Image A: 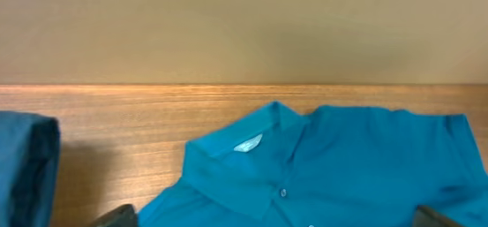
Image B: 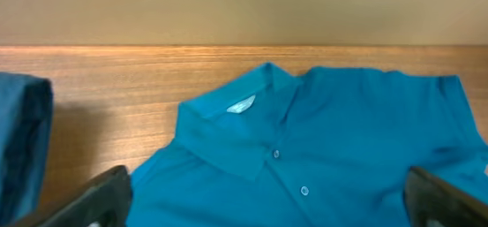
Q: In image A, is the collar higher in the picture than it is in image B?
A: no
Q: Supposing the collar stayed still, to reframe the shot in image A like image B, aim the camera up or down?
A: down
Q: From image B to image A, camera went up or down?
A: up
